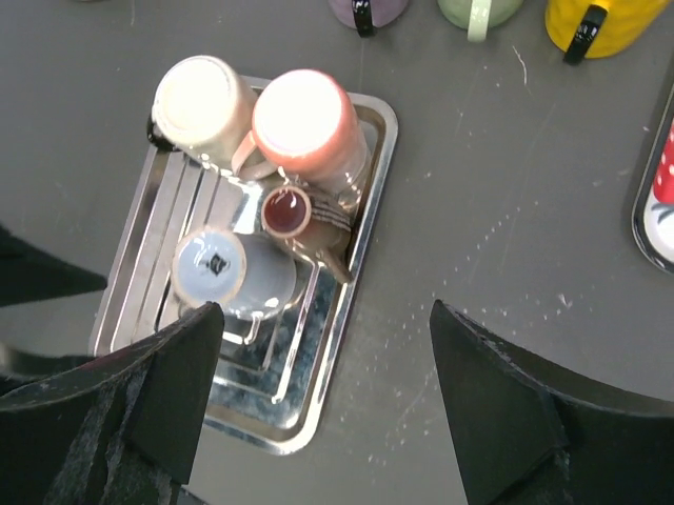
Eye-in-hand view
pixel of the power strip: not in view
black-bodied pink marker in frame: 0
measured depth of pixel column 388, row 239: 38.9 centimetres
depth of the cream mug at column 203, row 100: 34.7 centimetres
